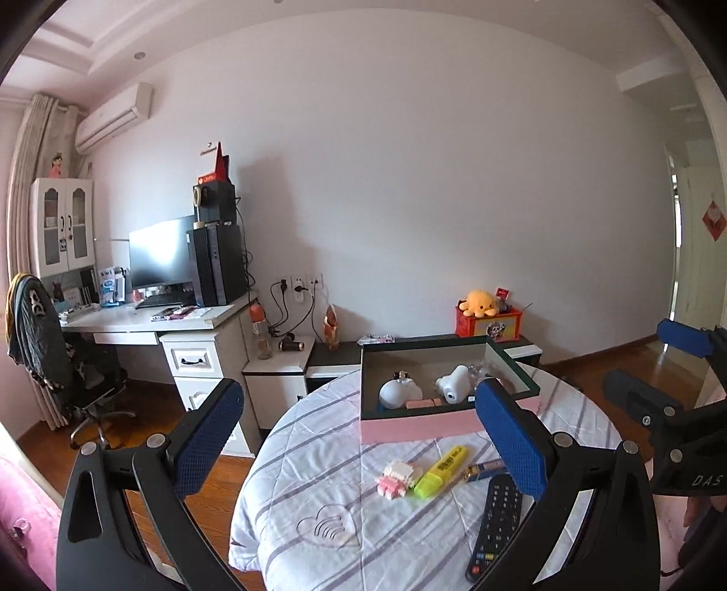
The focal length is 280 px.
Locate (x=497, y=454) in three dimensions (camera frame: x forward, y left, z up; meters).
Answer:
(0.302, -0.190, -0.210)

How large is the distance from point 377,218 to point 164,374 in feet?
5.943

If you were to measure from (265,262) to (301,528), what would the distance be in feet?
4.541

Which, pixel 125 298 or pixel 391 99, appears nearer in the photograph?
pixel 391 99

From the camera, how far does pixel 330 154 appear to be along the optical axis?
1337mm

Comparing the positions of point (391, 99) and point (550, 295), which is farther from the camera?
point (550, 295)

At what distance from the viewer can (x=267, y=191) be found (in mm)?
1376

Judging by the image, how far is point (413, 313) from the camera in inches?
59.69

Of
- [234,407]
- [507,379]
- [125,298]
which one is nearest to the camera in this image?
[234,407]

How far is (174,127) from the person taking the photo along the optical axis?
1270 mm

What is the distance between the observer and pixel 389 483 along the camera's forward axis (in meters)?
0.271

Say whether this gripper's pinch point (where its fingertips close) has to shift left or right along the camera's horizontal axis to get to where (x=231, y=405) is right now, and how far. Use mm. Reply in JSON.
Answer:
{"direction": "left", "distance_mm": 47}

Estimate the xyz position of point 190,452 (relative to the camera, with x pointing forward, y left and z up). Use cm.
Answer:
(6.3, 4.9, -4.5)

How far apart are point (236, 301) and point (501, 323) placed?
1329 millimetres

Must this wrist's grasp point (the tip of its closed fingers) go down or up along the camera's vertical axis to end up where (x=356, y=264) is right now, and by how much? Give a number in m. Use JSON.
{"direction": "up", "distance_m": 0.216}

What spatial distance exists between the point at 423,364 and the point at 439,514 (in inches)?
14.45

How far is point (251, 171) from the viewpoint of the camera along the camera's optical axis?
1352 millimetres

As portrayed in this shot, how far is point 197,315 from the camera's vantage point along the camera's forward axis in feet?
3.377

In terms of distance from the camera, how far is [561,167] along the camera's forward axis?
131.4 cm

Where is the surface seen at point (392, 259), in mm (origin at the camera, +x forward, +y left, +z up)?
(1455, -186, 208)

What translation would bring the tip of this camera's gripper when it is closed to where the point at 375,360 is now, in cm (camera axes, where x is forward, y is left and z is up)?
(44.8, -3.9, -9.4)

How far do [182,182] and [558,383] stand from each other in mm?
1932

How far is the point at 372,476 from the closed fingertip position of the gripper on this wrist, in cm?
25.3

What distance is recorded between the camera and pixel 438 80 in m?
1.224

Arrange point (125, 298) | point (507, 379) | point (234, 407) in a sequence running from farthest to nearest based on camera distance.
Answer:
point (125, 298) > point (507, 379) > point (234, 407)

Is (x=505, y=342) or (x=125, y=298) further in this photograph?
(x=125, y=298)

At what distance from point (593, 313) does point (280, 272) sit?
2.178m
